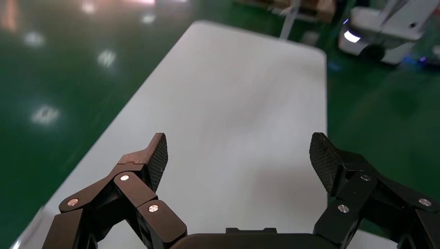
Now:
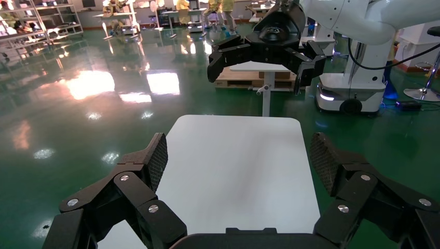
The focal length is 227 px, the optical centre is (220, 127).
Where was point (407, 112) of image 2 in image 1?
[427, 71]
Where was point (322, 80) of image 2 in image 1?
[353, 16]
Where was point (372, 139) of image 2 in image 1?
[381, 92]
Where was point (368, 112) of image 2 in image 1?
[388, 63]
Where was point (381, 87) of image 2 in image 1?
[414, 38]
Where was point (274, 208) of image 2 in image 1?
[282, 139]
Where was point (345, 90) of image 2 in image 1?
[374, 32]
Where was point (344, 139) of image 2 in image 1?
[353, 87]
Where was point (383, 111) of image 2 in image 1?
[403, 65]
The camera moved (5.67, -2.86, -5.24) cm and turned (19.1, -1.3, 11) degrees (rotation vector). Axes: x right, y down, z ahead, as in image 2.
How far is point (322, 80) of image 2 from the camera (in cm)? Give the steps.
Match in image 1: (353, 16)
Lens distortion: small
Corrected for the turn = (353, 16) rotated by (-19.1, 1.3, -11) degrees = (330, 78)
Parallax in x = 330 - 322 = 8 px, too small to triangulate
Estimated depth ≈ 223.9 cm
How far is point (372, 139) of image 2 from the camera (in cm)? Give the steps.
Match in image 1: (381, 92)
Lens distortion: small
Corrected for the turn = (381, 92) rotated by (-19.1, 1.3, -11) degrees = (383, 137)
Parallax in x = 383 - 372 = 11 px
Pixels from centre = 383 - 220 = 163 px
Depth = (focal length · move right - pixels from centre · move ahead) / parallax = (227 · 5.67 - 163 · (-5.24)) / 11 = (1287.09 - (-854.12)) / 11 = 2141.21 / 11 = 194.7 cm
